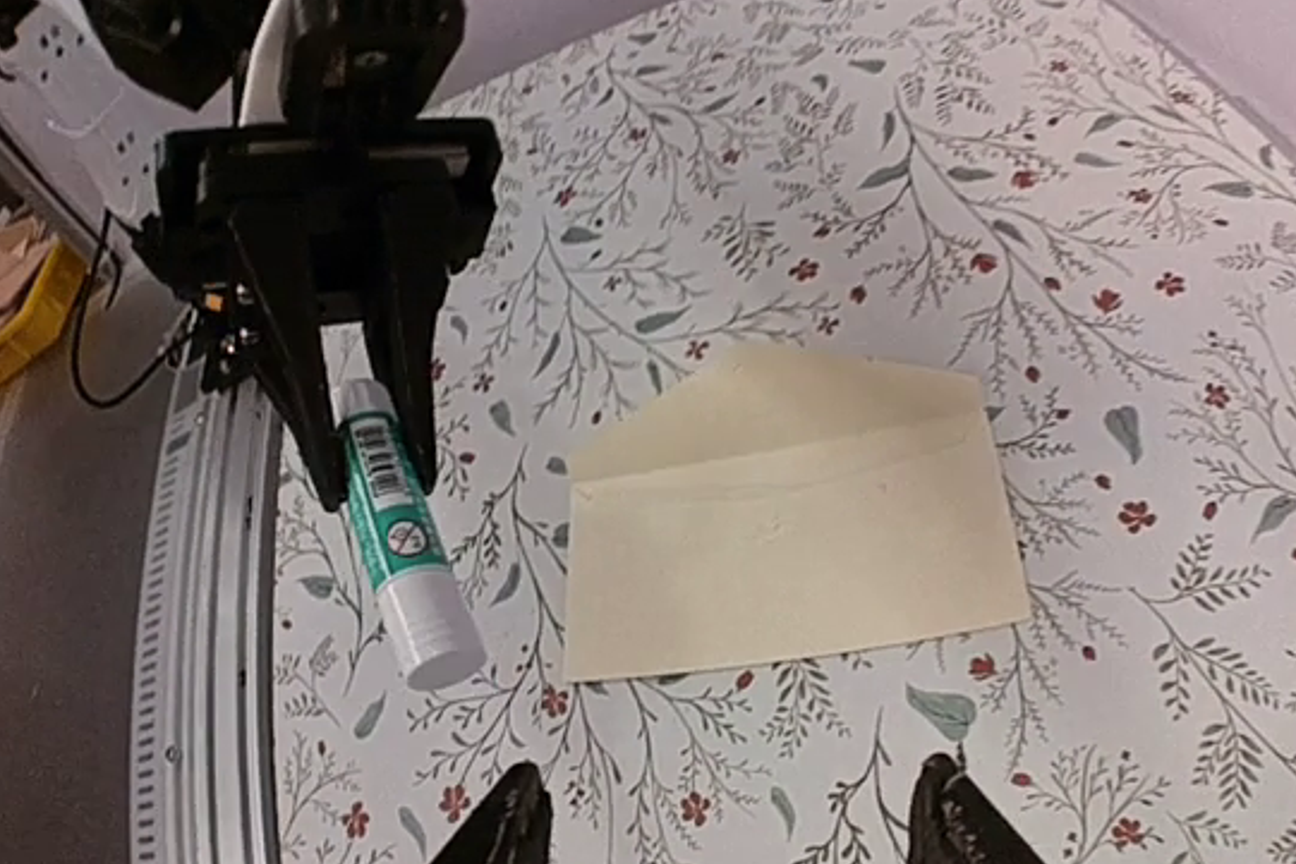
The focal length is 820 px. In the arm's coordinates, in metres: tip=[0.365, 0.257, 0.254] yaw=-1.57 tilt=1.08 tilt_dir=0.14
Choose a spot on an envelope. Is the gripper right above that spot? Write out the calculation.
Envelope: at (801, 503)
Going straight down, the gripper lands at: (884, 851)
Error right in the image: about -0.024 m
Error up in the image: about 0.165 m
Image right, in the arm's axes = (cos(yaw), sin(yaw)) = (cos(-1.57), sin(-1.57)) = (0.001, -1.000)
Image up, in the arm's axes = (-sin(yaw), cos(yaw)) = (1.000, 0.001)
Move = error right * image right + error up * image up = -0.024 * (0.001, -1.000) + 0.165 * (1.000, 0.001) = (0.165, 0.024) m
New position = tip + move = (0.365, 0.257) + (0.165, 0.024) = (0.530, 0.281) m
Distance to move = sqrt(0.165^2 + 0.024^2) = 0.167 m
Lined up (within 0.02 m)? 0.167 >= 0.02, so no
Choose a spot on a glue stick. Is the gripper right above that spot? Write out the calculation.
Glue stick: at (430, 623)
Going straight down, the gripper lands at: (884, 851)
Error right in the image: about -0.071 m
Error up in the image: about 0.039 m
Image right, in the arm's axes = (cos(yaw), sin(yaw)) = (cos(-1.57), sin(-1.57)) = (0.001, -1.000)
Image up, in the arm's axes = (-sin(yaw), cos(yaw)) = (1.000, 0.001)
Move = error right * image right + error up * image up = -0.071 * (0.001, -1.000) + 0.039 * (1.000, 0.001) = (0.039, 0.071) m
New position = tip + move = (0.365, 0.257) + (0.039, 0.071) = (0.404, 0.328) m
Distance to move = sqrt(0.039^2 + 0.071^2) = 0.081 m
Lined up (within 0.02 m)? 0.081 >= 0.02, so no
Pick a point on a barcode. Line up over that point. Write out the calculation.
Barcode: at (382, 460)
Going straight down, the gripper lands at: (884, 851)
Error right in the image: about -0.090 m
Error up in the image: about 0.079 m
Image right, in the arm's axes = (cos(yaw), sin(yaw)) = (cos(-1.57), sin(-1.57)) = (0.001, -1.000)
Image up, in the arm's axes = (-sin(yaw), cos(yaw)) = (1.000, 0.001)
Move = error right * image right + error up * image up = -0.090 * (0.001, -1.000) + 0.079 * (1.000, 0.001) = (0.079, 0.090) m
New position = tip + move = (0.365, 0.257) + (0.079, 0.090) = (0.444, 0.347) m
Distance to move = sqrt(0.079^2 + 0.090^2) = 0.120 m
Lined up before moving (within 0.02 m)? 0.120 >= 0.02, so no
